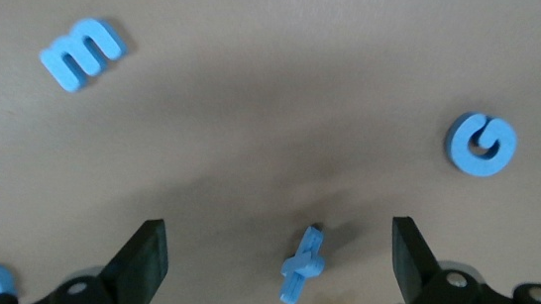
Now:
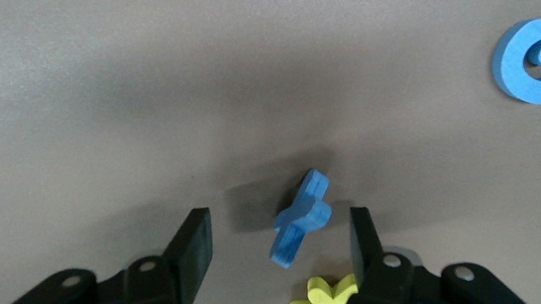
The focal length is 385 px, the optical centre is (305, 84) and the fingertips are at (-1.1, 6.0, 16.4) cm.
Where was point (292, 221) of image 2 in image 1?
[295, 269]
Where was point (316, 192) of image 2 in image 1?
[313, 246]
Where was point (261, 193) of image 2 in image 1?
[271, 245]
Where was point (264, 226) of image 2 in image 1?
[274, 271]
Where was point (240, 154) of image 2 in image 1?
[254, 215]
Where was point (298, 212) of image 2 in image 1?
[300, 262]
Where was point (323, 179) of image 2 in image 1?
[319, 236]
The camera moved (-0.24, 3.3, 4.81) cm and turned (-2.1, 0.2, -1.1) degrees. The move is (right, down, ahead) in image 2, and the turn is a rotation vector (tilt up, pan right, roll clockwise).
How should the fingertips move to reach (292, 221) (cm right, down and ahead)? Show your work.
In image 1: (295, 269)
Lens distortion: small
With the camera's turn undone = (295, 269) rotated by (2.1, -0.2, 1.1) degrees = (290, 252)
Shift in y = 252 - 221 = 31 px
Pixels from centre = 252 - 84 = 168 px
Depth = (focal length * move down - pixels from centre * move ahead) / shift = (385 * 3.3 - 168 * 4.81) / 31 = (1270.5 - 808.08) / 31 = 462.42 / 31 = 14.9 cm
Right of the camera = (x - centre x) * depth / focal length = (292 - 305) * 14.9 / 385 = -0.5 cm
Down from the camera = (y - centre y) * depth / focal length = (221 - 84) * 14.9 / 385 = 5.3 cm
Offset = (right, down, depth) - fingertips = (-0.5, 5.3, 14.9) - (-1.1, 6.0, 16.4) = (0.6, -0.7, -1.5) cm
Between the fingers? yes
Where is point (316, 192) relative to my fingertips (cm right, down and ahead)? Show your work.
In image 1: (313, 246)
Lens distortion: small
With the camera's turn undone = (313, 246) rotated by (2.1, -0.2, 1.1) degrees = (309, 230)
Shift in y = 230 - 192 = 38 px
Pixels from centre = 230 - 84 = 146 px
Depth = (focal length * move down - pixels from centre * move ahead) / shift = (385 * 3.3 - 146 * 4.81) / 38 = (1270.5 - 702.26) / 38 = 568.24 / 38 = 15.0 cm
Right of the camera = (x - centre x) * depth / focal length = (316 - 305) * 15.0 / 385 = 0.4 cm
Down from the camera = (y - centre y) * depth / focal length = (192 - 84) * 15.0 / 385 = 4.2 cm
Offset = (right, down, depth) - fingertips = (0.4, 4.2, 15.0) - (-1.1, 6.0, 16.4) = (1.5, -1.8, -1.4) cm
Between the fingers? no
